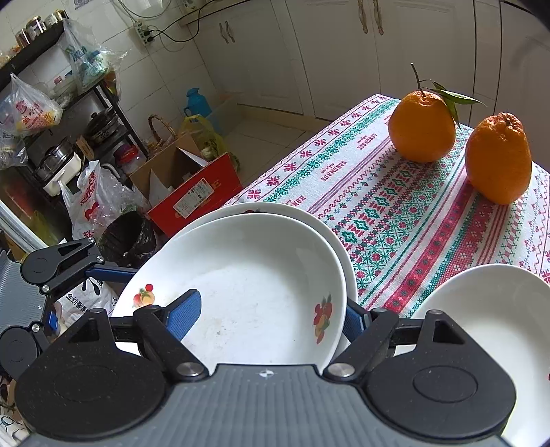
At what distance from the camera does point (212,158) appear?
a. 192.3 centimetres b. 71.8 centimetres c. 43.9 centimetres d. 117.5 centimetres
d
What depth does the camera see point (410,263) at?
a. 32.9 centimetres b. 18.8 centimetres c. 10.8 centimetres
b
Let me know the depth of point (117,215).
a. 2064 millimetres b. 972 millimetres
b
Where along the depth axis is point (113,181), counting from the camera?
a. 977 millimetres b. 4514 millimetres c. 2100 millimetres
a
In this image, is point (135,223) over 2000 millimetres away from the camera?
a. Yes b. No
b
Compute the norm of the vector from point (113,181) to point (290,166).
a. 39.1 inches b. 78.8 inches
a
